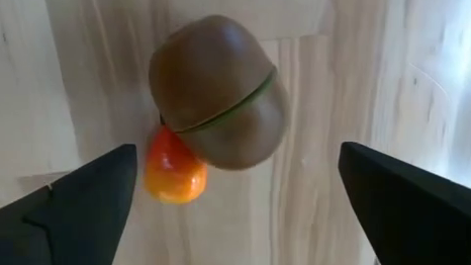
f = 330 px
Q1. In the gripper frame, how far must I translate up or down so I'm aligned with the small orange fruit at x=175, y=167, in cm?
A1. 2.5 down

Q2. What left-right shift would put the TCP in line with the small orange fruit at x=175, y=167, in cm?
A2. 2.8 to the left

